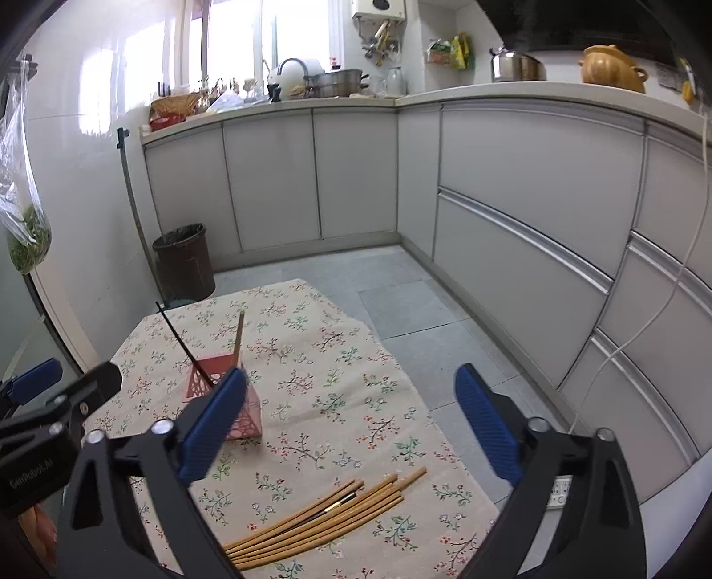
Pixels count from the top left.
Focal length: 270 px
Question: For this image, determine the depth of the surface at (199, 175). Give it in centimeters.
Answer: 102.0 cm

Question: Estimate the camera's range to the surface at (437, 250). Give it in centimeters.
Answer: 106.6 cm

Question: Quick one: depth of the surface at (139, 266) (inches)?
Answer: 33.9 in

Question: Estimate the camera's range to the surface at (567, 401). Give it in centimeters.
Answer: 48.9 cm

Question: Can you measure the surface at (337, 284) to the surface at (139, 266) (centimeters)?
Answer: 86.4 cm

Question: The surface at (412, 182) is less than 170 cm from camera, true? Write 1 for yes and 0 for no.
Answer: 1

